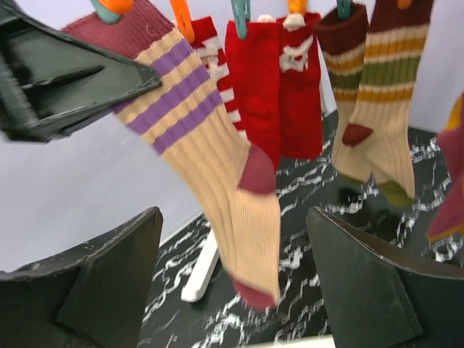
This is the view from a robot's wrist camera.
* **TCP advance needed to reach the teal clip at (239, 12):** 28.6 cm.
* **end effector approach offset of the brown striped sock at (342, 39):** 26.2 cm.
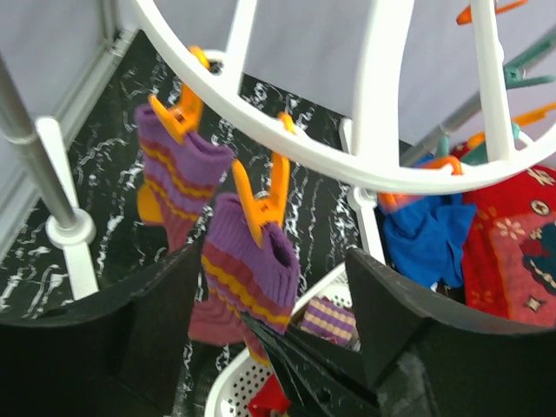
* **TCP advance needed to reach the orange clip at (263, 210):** 4.2 cm.
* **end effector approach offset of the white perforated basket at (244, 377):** 4.0 cm.
